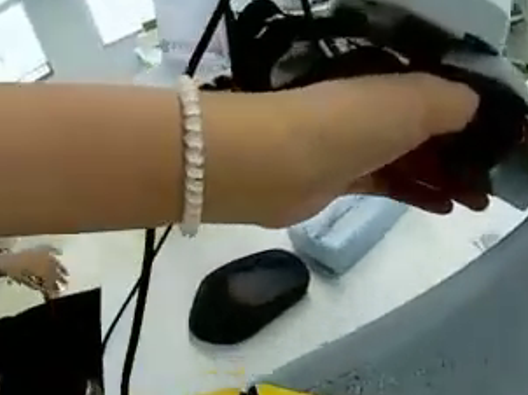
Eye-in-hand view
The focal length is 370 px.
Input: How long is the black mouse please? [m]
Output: around 0.102 meters
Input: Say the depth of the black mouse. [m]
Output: That's 0.272 meters.
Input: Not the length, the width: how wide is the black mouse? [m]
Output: About 0.057 meters, judging by the image.
